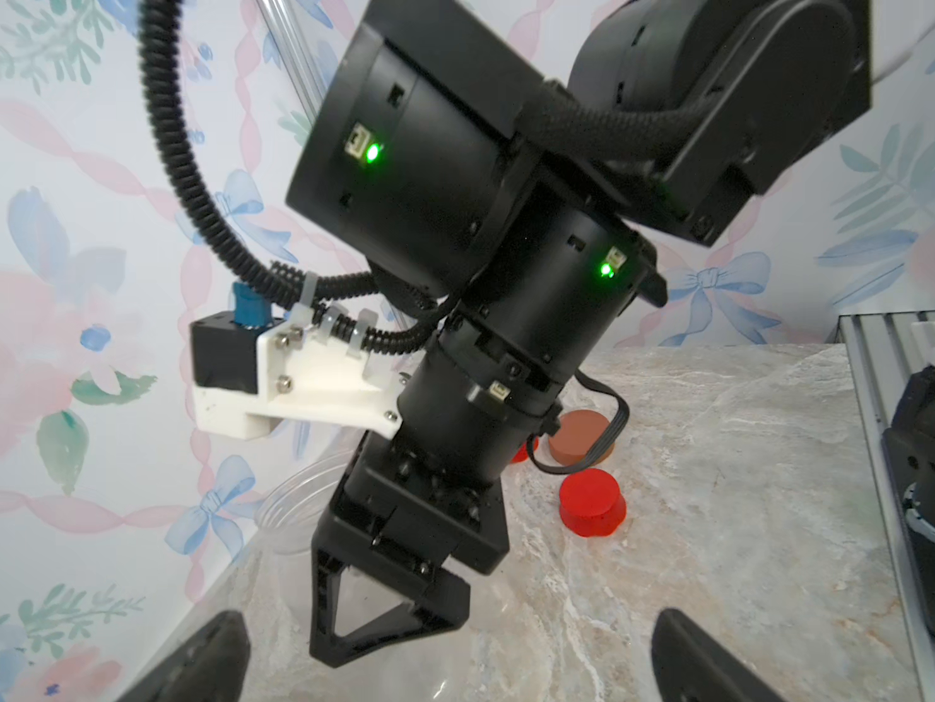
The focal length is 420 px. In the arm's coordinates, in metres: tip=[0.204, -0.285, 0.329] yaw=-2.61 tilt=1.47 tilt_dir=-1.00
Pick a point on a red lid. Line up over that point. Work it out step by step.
Red lid: pixel (592, 500)
Spot straight below the gripper: below the image
Error right in the image: about 0.057 m
Error up in the image: about 0.266 m
Image right, in the arm's axes = (cos(yaw), sin(yaw)) = (cos(-2.61), sin(-2.61)) = (-0.862, -0.507)
Image up, in the arm's axes = (-sin(yaw), cos(yaw)) = (0.507, -0.862)
Move = error right * image right + error up * image up = 0.057 * (-0.862, -0.507) + 0.266 * (0.507, -0.862) = (0.086, -0.258) m
New position = tip + move = (0.204, -0.285) + (0.086, -0.258) = (0.290, -0.543) m
Distance to move = sqrt(0.086^2 + (-0.258)^2) = 0.272 m
Lined up before moving (within 0.02 m)? 0.272 >= 0.02, so no
